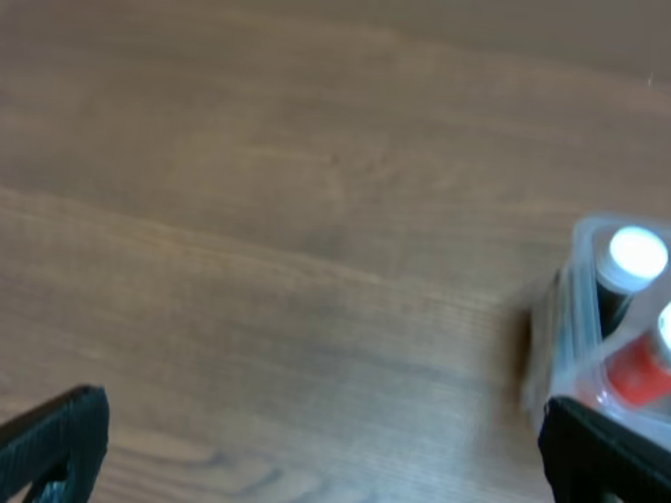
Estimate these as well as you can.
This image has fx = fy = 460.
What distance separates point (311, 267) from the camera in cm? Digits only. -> 36.9
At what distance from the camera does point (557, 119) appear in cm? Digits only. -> 50.0
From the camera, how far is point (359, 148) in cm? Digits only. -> 45.5
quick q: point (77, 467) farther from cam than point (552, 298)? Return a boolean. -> False
